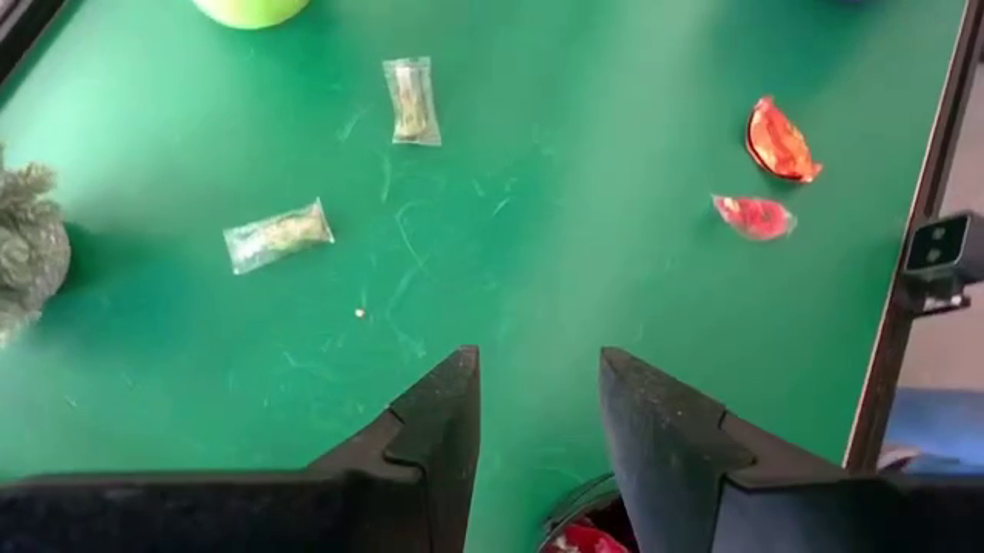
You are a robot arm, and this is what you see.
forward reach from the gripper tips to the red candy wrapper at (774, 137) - 32 centimetres
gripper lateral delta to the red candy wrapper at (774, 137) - Right: 21 centimetres
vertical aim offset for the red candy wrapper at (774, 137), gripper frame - Up: 3 centimetres
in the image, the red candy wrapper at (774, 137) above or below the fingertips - Above
